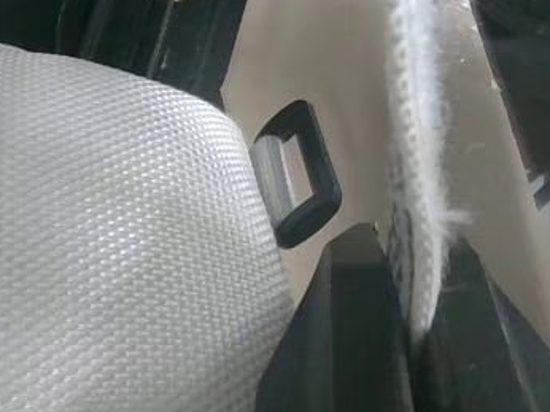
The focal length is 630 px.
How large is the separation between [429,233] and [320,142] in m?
0.05

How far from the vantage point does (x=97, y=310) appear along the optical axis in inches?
3.17

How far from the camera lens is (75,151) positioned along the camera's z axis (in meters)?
0.09

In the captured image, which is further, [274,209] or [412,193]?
[274,209]

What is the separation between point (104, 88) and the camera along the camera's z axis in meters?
0.10

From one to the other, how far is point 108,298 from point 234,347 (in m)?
0.02

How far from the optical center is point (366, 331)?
6.4cm

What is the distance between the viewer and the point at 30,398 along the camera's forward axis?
0.236 ft

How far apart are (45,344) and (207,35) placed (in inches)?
3.13

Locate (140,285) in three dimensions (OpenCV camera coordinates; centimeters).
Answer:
(-1.8, 1.1, 8.5)

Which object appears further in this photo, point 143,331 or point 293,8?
point 293,8

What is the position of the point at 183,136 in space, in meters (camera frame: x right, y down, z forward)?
(-0.015, -0.012, 0.104)

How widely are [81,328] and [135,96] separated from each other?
0.04m

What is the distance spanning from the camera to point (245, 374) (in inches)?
3.17

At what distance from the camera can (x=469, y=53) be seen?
0.943 feet

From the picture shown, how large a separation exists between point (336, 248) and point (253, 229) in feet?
0.07

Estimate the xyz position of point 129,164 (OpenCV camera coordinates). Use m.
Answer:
(-0.022, -0.006, 0.096)

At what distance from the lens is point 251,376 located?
0.08m

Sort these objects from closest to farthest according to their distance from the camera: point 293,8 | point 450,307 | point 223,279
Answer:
1. point 450,307
2. point 223,279
3. point 293,8

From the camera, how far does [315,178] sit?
109mm

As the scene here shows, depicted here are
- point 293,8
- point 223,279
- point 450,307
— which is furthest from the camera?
point 293,8

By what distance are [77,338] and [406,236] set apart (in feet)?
0.14

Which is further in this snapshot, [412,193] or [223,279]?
[223,279]
